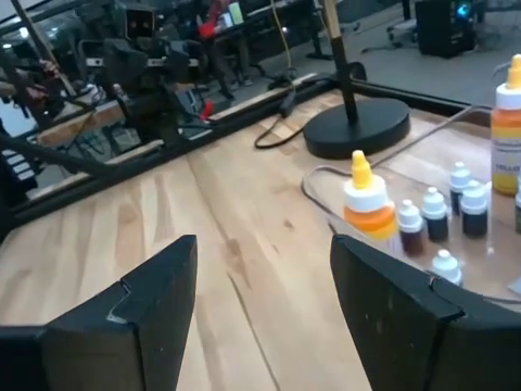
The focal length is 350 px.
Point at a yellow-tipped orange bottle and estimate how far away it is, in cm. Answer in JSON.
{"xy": [368, 210], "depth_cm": 23.9}
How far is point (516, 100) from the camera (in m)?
0.28
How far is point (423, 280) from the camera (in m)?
0.07
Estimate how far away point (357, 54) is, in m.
4.15
